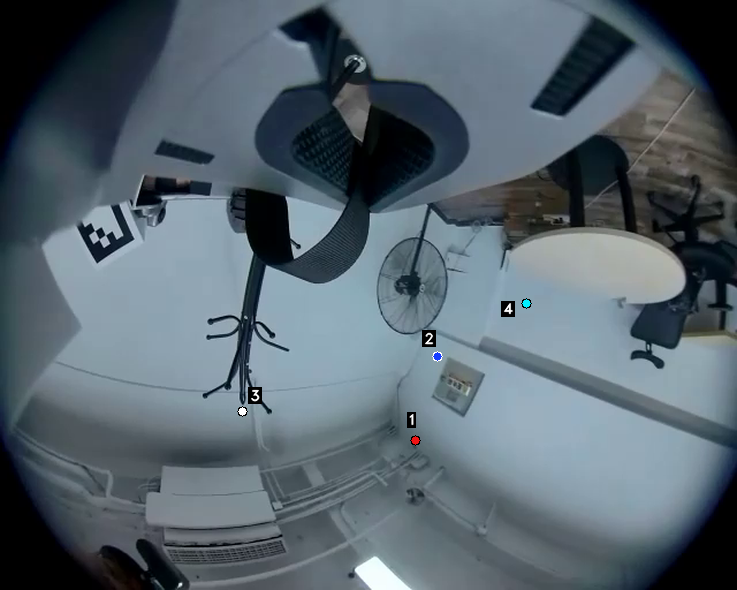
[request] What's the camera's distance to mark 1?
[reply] Approx. 2.09 m.
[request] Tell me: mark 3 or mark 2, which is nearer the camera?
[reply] Mark 3.
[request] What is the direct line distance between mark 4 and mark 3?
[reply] Approx. 2.94 m.
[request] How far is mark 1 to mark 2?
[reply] Approx. 1.34 m.
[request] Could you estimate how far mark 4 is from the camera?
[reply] Approx. 1.50 m.
